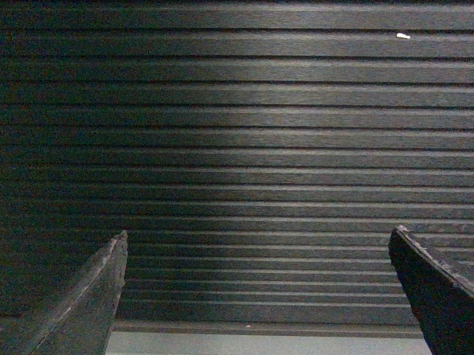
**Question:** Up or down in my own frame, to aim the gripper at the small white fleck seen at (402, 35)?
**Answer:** Up

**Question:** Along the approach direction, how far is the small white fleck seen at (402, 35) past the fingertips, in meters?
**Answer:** About 0.225 meters

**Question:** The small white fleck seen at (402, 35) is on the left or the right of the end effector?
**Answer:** Right

